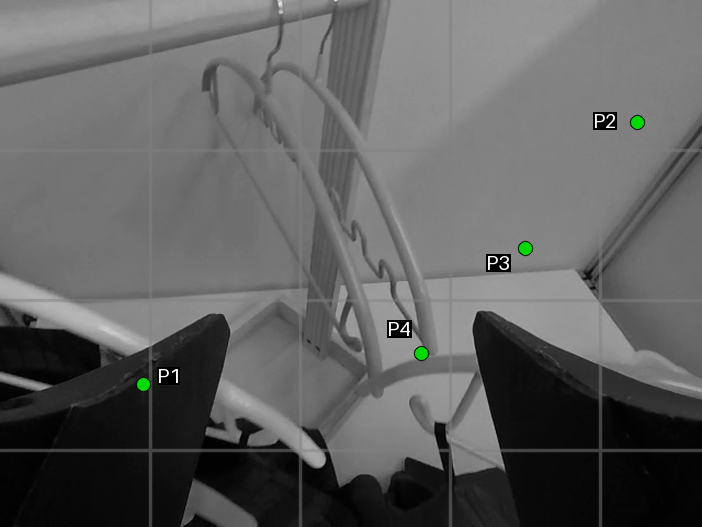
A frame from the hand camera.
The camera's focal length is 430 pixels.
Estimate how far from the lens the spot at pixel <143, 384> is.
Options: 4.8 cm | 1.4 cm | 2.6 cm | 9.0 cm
9.0 cm
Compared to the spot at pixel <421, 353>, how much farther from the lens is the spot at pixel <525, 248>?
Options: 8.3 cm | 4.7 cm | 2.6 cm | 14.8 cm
14.8 cm
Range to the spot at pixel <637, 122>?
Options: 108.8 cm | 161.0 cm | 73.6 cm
73.6 cm
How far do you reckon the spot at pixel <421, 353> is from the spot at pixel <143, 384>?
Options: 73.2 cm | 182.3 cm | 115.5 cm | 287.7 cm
73.2 cm
